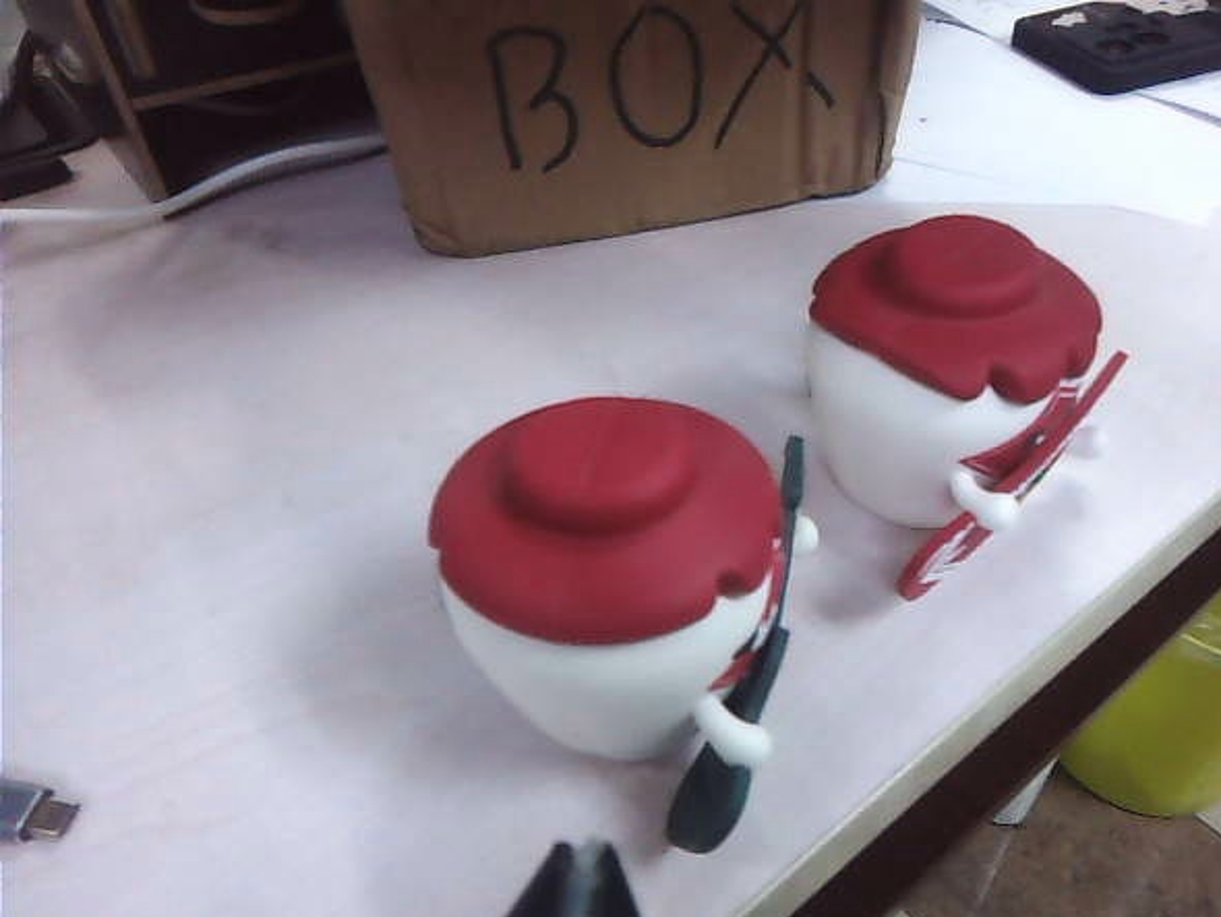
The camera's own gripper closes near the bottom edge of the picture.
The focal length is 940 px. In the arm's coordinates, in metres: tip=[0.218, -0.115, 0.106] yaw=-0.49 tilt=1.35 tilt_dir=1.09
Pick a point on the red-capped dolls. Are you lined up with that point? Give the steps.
Red-capped dolls: at (623, 570)
Going straight down, the gripper lands: below the image
Error right in the image ≈ -0.002 m
Error up in the image ≈ 0.063 m
Image right, in the arm's axes = (cos(yaw), sin(yaw)) = (cos(-0.49), sin(-0.49)) = (0.882, -0.471)
Image up, in the arm's axes = (-sin(yaw), cos(yaw)) = (0.471, 0.882)
Move = error right * image right + error up * image up = -0.002 * (0.882, -0.471) + 0.063 * (0.471, 0.882) = (0.028, 0.057) m
Goal = tip + move = (0.218, -0.115) + (0.028, 0.057) = (0.246, -0.058) m
Length of the move = sqrt(0.028^2 + 0.057^2) = 0.064 m
Lined up (within 0.02 m)? 0.064 >= 0.02, so no
